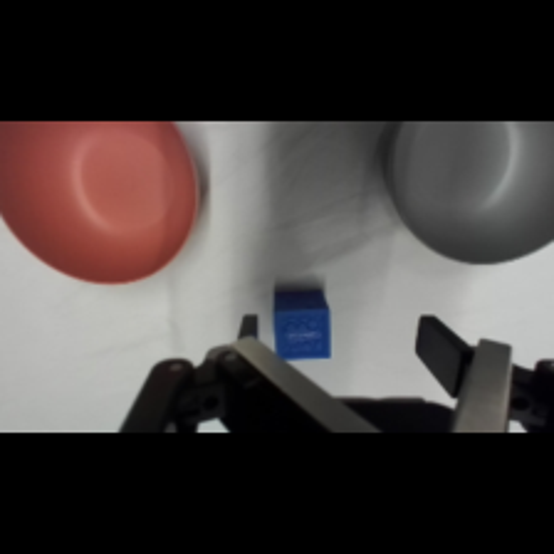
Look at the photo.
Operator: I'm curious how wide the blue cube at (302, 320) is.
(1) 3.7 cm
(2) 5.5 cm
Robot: 2
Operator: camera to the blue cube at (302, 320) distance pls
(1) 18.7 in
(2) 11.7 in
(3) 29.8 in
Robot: 2
